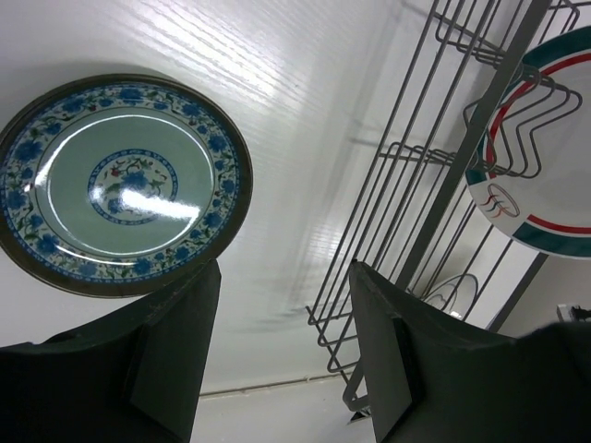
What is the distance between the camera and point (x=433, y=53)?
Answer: Around 311 mm.
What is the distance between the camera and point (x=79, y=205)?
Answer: Around 219 mm.
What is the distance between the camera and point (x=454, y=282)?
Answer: Around 572 mm.
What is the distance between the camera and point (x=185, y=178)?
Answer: Around 247 mm.
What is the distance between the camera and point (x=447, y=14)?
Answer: Around 297 mm.
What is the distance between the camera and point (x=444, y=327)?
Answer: Around 76 mm.
